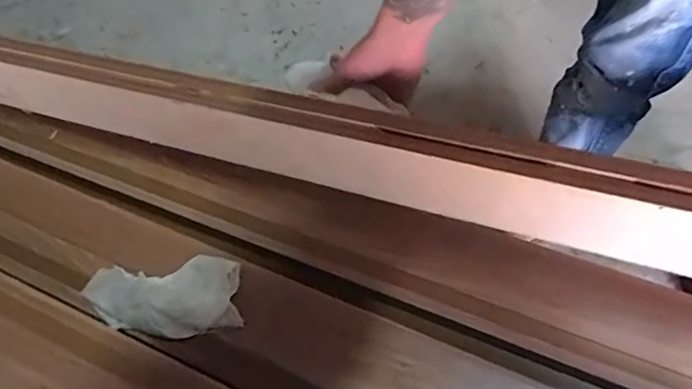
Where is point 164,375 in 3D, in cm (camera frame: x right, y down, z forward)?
(-17.0, 16.9, 46.1)

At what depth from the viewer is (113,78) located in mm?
538

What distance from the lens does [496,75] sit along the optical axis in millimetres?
1121

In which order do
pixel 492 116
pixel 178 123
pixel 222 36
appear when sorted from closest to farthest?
pixel 178 123 < pixel 492 116 < pixel 222 36

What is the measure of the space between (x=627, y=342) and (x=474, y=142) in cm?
29.2

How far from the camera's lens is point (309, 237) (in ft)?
2.04

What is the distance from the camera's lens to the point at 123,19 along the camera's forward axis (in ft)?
4.17

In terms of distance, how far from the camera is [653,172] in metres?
0.40

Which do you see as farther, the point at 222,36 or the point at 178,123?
the point at 222,36

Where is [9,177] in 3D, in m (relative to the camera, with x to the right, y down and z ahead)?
(-0.466, -0.023, 0.681)

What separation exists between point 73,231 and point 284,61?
0.68 m

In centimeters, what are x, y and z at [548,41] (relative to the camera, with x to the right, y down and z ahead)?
(46.4, -35.0, 112.3)

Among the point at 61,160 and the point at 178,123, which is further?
the point at 61,160

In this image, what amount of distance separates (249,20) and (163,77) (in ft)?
2.47

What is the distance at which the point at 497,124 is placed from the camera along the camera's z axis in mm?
1098

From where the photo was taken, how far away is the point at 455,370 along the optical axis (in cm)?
51.0

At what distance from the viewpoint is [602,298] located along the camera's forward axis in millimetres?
564

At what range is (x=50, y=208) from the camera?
662mm

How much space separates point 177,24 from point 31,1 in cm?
44.4

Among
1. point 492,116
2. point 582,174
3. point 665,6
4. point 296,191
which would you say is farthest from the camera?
point 492,116

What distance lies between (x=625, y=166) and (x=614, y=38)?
190 millimetres

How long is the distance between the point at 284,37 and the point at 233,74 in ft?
0.50

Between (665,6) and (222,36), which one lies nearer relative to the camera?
(665,6)
